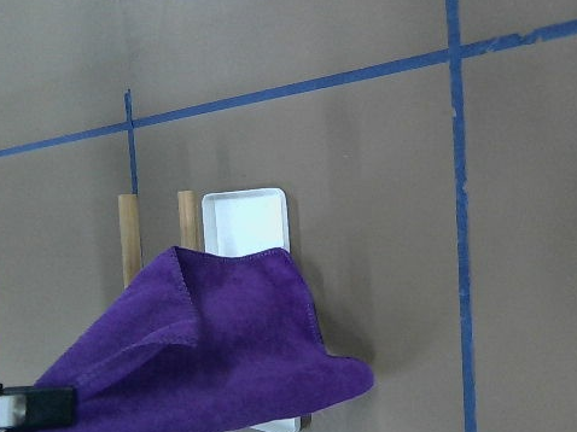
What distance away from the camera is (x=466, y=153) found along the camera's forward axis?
431 mm

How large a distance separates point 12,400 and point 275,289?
220 millimetres

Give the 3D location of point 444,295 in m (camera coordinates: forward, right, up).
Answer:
(0.448, 0.127, -0.064)

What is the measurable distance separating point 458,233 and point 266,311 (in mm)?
169

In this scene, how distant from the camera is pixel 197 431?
37.1cm

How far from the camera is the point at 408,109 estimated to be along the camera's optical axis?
18.09 inches

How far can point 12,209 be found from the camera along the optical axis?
87.0cm

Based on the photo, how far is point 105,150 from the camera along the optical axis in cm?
71.7

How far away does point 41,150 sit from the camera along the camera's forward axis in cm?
80.8

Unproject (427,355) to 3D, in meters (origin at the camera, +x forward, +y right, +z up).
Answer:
(0.459, 0.117, -0.117)

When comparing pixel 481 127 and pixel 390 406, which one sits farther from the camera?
pixel 390 406

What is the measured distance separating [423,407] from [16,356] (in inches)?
27.34

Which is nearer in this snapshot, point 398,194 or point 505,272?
point 505,272

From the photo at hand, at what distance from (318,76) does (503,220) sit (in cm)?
21.2

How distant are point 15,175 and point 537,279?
75.5 cm

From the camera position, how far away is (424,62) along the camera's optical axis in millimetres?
449

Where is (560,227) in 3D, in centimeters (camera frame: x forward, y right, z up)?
(39.1, 19.5, -0.8)

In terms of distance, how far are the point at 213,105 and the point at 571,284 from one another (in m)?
0.387

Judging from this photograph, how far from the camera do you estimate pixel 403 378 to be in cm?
47.4

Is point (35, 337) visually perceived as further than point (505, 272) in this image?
Yes

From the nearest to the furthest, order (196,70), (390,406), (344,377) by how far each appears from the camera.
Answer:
(344,377), (390,406), (196,70)

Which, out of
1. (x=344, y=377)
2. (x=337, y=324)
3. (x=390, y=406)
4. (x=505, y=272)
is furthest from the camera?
(x=337, y=324)

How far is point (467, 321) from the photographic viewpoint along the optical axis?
0.437 meters
